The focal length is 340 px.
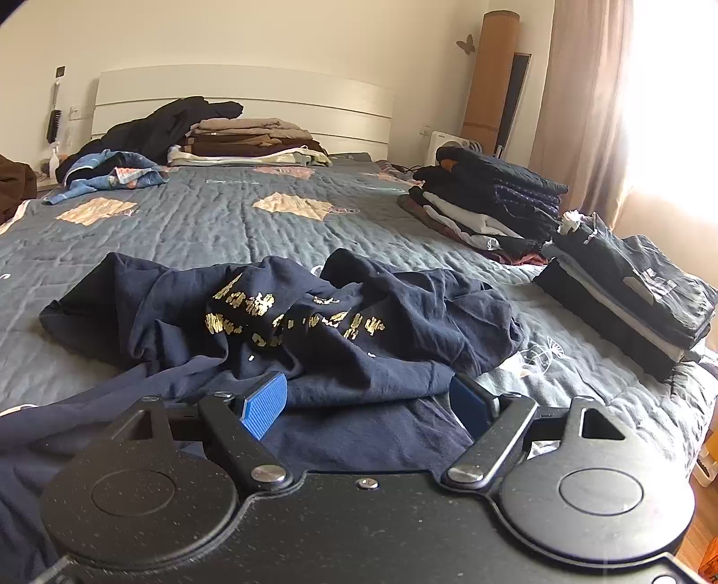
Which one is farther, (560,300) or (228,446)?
(560,300)

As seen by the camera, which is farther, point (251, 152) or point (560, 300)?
point (251, 152)

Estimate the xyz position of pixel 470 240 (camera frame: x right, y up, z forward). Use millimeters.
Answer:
(239, 128, 743)

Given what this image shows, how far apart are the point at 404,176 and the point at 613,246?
1300 millimetres

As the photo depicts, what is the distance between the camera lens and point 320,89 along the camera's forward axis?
161.5cm

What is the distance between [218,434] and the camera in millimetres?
73

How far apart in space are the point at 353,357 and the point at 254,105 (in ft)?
5.71

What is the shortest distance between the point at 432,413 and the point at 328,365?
0.322 feet

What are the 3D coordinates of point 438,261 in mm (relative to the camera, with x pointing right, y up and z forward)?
(136, 66, 633)

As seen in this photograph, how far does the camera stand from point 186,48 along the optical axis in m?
1.23

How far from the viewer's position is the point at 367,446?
0.23 meters

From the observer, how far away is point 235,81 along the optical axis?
1408 millimetres

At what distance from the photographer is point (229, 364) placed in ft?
0.85

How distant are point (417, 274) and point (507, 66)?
6.740ft

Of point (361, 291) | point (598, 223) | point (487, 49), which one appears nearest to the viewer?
point (361, 291)

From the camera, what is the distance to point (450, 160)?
2.831 ft

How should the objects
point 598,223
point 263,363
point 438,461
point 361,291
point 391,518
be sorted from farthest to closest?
point 598,223
point 361,291
point 263,363
point 438,461
point 391,518

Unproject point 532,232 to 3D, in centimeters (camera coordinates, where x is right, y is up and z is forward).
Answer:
(39.1, 15.1, 71.8)

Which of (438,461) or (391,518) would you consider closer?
(391,518)

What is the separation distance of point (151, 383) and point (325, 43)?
6.610 ft

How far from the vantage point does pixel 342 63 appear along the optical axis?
1.62 metres

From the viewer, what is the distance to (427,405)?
0.28 meters

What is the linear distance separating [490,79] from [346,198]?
1.58 metres
